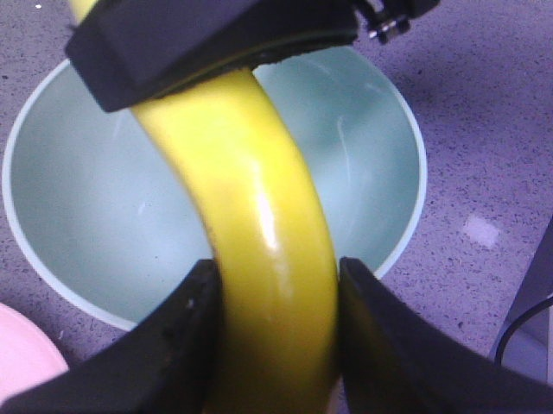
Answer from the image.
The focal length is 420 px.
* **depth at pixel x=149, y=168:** 0.280 meters
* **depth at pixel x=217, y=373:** 0.101 meters
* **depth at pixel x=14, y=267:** 0.257 meters
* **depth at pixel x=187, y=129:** 0.099 meters
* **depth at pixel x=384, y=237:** 0.205 meters
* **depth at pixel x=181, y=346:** 0.072 meters
